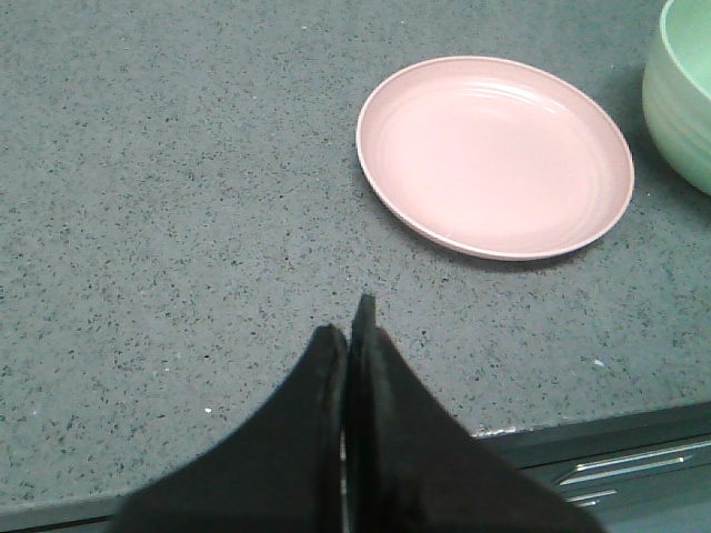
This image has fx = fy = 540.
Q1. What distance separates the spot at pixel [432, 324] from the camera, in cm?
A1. Its depth is about 33.4 centimeters.

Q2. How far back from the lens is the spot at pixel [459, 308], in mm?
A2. Depth: 342 millimeters.

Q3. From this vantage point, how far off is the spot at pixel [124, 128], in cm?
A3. Somewhere near 41.7 centimeters.

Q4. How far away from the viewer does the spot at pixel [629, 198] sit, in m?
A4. It's about 0.366 meters away.

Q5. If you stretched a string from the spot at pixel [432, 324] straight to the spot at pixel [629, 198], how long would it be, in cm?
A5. That's roughly 16.0 centimeters.

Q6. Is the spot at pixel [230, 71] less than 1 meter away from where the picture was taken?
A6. yes

